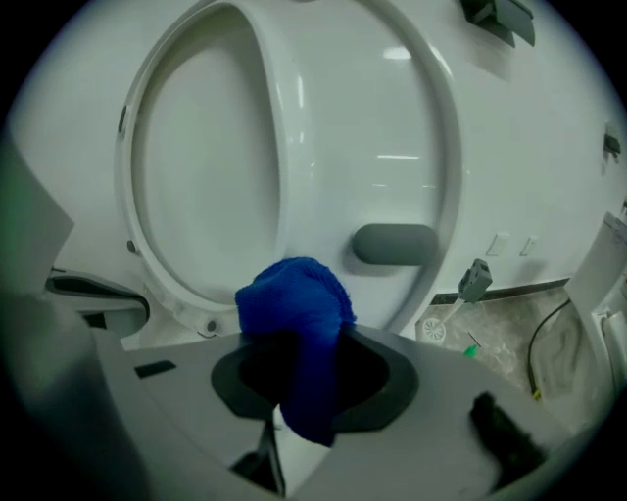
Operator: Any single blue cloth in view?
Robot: yes
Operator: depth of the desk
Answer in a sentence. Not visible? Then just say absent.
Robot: absent
